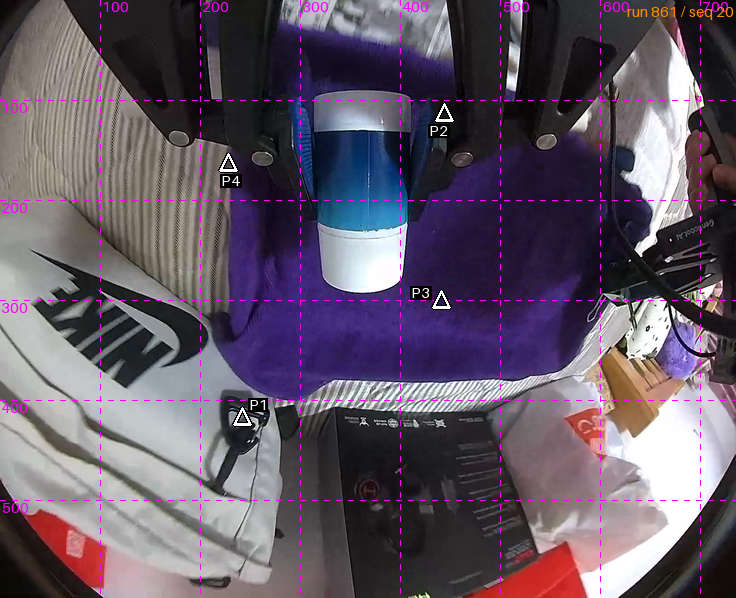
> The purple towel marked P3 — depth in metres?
0.21
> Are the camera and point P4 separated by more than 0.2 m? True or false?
False
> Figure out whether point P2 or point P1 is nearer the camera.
point P2
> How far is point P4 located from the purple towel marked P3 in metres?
0.18
